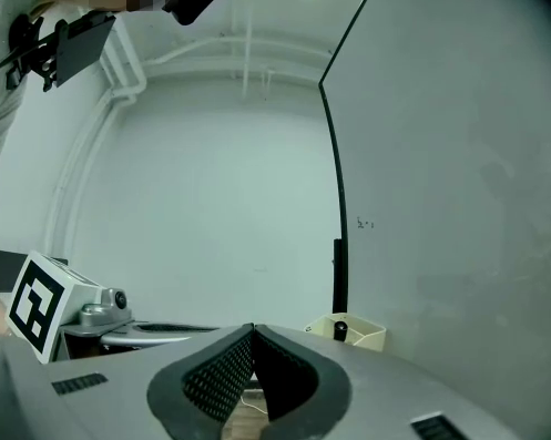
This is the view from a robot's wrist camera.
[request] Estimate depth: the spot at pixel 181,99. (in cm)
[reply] 179.3 cm
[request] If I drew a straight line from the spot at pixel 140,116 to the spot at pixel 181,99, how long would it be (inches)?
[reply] 23.2 in
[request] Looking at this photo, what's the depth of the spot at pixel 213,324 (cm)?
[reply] 126.6 cm
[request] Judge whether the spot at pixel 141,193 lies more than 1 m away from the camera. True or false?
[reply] true
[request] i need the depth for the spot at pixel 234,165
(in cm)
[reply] 168.2 cm
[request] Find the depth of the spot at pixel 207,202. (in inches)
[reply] 60.1 in
